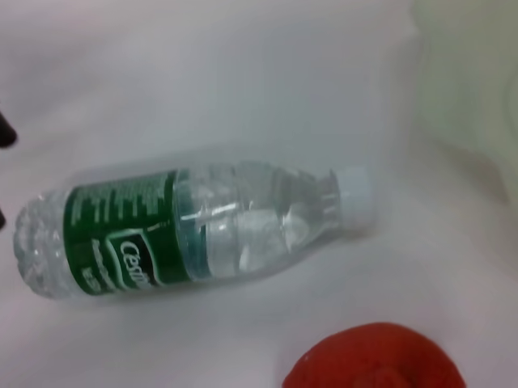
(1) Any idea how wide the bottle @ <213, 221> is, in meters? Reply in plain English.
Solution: The bottle @ <213, 221> has a width of 0.056 meters.
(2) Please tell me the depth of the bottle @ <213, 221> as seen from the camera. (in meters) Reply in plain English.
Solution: The distance between the lens and the bottle @ <213, 221> is 0.231 meters.
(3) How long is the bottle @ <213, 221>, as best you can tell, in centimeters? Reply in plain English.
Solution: Based on the photo, the length of the bottle @ <213, 221> is estimated at 17.5 centimeters.
